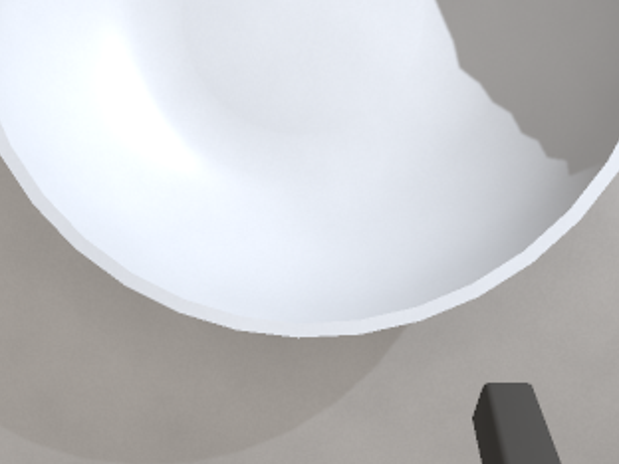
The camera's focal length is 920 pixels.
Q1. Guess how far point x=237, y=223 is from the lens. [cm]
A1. 21.8 cm

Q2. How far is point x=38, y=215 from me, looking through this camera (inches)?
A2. 9.0 in

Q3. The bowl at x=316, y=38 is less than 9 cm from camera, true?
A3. no

